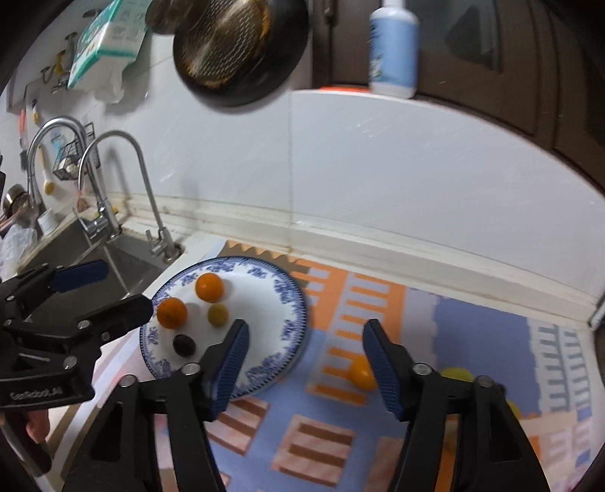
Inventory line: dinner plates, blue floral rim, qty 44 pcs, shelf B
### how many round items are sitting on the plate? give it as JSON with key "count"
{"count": 4}

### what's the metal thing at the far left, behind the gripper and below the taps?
It's a stainless steel kitchen sink.

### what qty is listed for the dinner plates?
44 pcs

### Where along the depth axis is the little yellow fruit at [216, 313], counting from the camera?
Estimated at 25.3cm.

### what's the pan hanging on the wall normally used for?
It's normally used for frying or cooking food on a stove.

